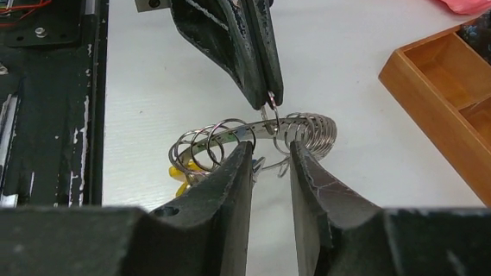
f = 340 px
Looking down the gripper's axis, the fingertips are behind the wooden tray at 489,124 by 13.8 centimeters.
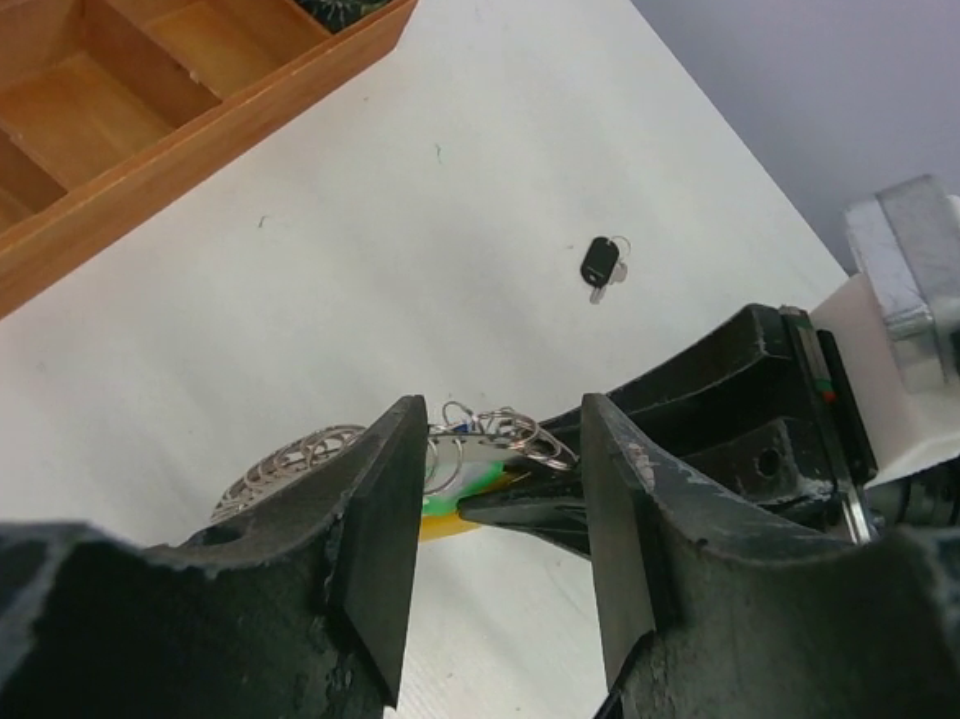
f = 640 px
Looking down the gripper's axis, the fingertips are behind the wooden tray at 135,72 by 22.2 centimeters.
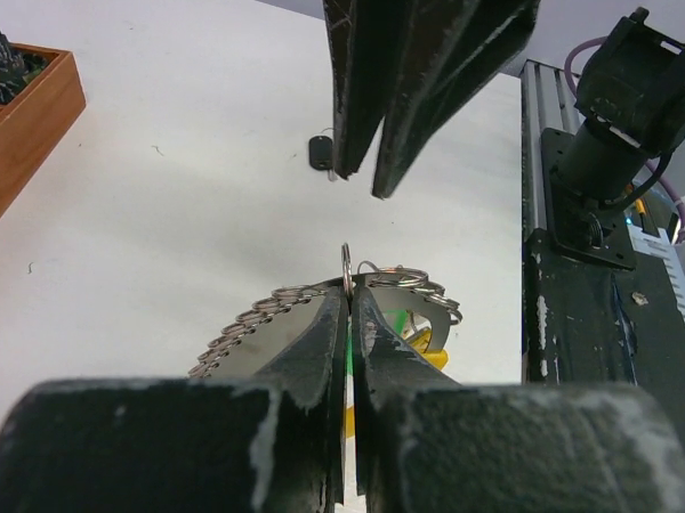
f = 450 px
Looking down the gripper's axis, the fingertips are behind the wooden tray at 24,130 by 17.2 centimeters.
